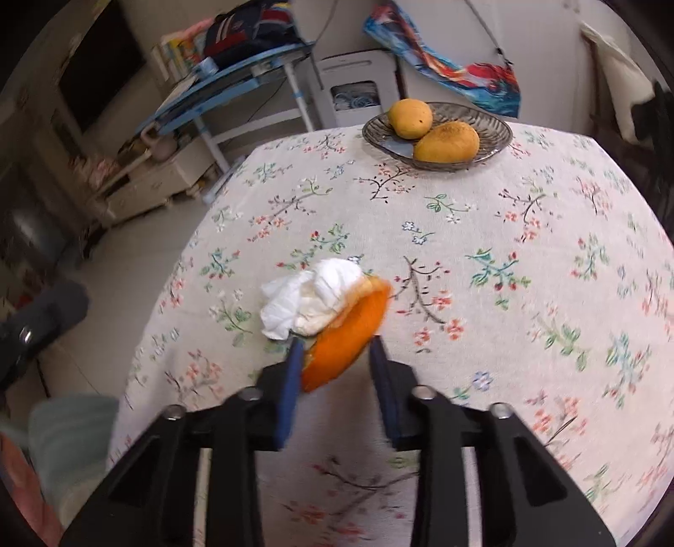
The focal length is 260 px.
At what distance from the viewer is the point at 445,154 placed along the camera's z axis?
0.580 feet

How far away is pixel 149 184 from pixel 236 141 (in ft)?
2.014

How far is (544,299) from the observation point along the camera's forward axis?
0.361ft

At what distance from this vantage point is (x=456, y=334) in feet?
0.382

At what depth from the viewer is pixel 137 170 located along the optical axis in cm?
116.8

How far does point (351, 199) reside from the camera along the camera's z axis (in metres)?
0.194

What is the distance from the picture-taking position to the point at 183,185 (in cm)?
119.3

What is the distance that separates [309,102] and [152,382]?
3.925 ft

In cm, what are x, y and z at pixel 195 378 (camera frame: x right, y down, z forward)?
(-8.9, 6.0, 13.6)

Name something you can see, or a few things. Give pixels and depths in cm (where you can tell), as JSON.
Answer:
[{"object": "flowered tablecloth", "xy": [485, 236], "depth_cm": 14.5}, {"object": "crumpled white tissue", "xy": [310, 297], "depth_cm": 13.0}, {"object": "glass dish", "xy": [497, 131]}, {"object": "orange fruit peel", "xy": [348, 341], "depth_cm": 11.2}]

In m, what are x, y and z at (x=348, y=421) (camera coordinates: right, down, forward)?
(0.005, 0.063, 0.106)

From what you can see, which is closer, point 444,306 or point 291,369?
point 291,369

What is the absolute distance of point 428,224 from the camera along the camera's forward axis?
0.531ft

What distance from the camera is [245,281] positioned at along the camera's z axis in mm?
172

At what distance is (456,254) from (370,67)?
98.5 centimetres

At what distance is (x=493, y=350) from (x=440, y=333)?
2.9 cm

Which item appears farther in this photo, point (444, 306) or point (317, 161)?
point (317, 161)

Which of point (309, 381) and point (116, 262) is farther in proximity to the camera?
point (116, 262)
